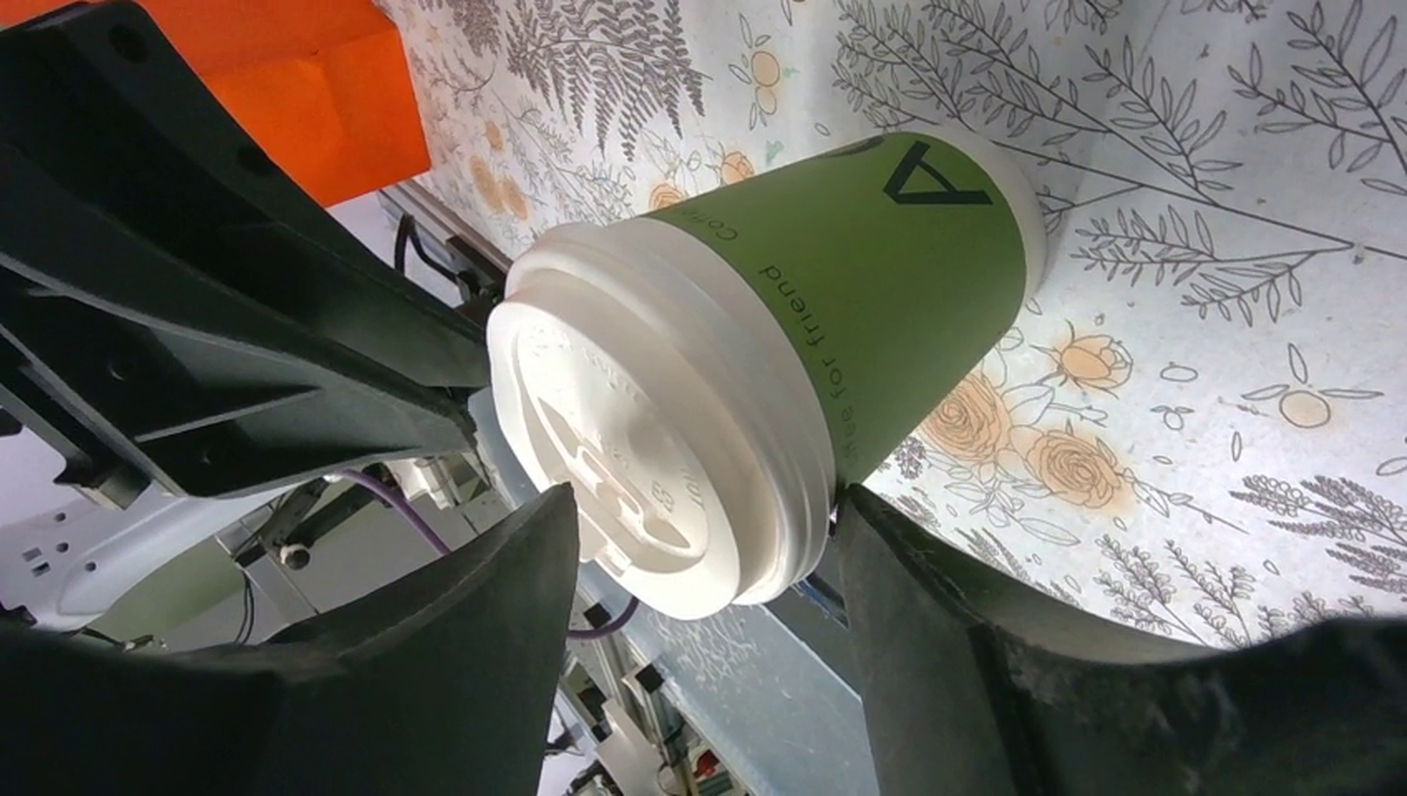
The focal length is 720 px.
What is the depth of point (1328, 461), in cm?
15.8
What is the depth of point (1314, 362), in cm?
15.1
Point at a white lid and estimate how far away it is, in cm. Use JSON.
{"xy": [652, 415], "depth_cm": 12.1}
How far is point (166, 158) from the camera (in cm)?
16.8
